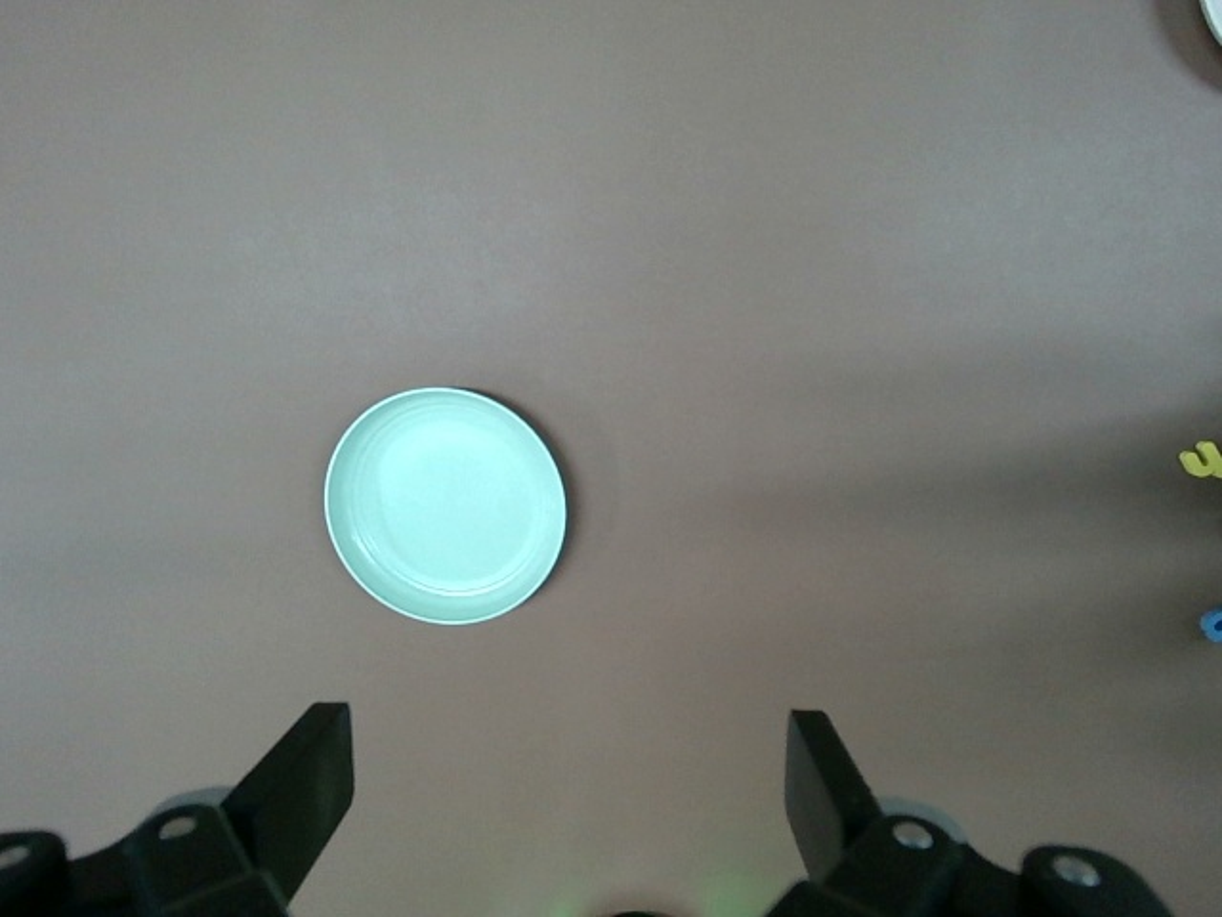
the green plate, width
0.198 metres

